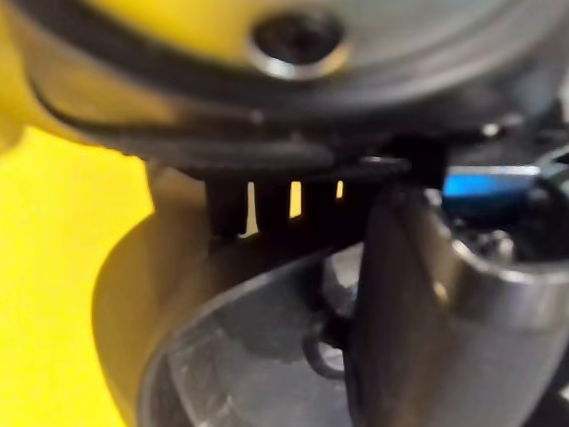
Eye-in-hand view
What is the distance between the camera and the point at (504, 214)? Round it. Looking through the camera, the point at (504, 214) is about 5cm away.
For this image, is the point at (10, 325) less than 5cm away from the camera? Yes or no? No.
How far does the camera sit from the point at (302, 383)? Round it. The depth of the point at (302, 383) is 11cm.
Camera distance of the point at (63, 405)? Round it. The point at (63, 405) appears at a camera distance of 11cm.
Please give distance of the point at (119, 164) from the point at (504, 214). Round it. The straight-line distance between the point at (119, 164) and the point at (504, 214) is 12cm.
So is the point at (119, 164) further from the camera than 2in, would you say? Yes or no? Yes.
